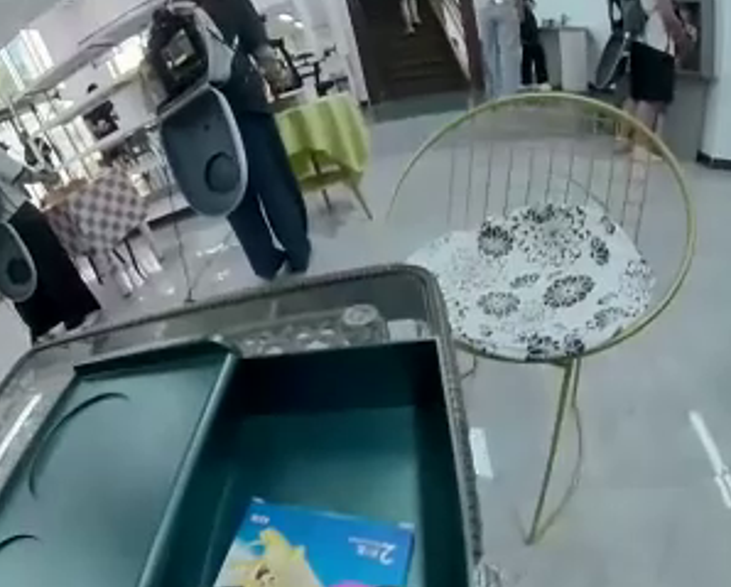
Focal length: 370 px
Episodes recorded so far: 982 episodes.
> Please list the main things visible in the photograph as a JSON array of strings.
["dark green container", "blue printed package", "round-backed metal chair", "floral seat cushion", "table", "yellow-green tablecloth", "checked tablecloth", "people", "staircase", "shelves"]
> For this image, determine the depth of the point near <347, 423>. I need it in cm. Leave out the unit.
21
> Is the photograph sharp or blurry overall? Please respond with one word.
Blurry
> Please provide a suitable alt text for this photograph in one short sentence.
A dark green container holding a blue package rests on a table beside a gold-coloured chair, with people standing in the background.
> I need to know which of the spot at <199, 138> and the spot at <496, 195> is farther from the camera.
spot at <496, 195>
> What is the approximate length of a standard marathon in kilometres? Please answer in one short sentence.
A standard marathon is approximately 42.2 kilometres long.
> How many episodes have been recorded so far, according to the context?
982 episodes
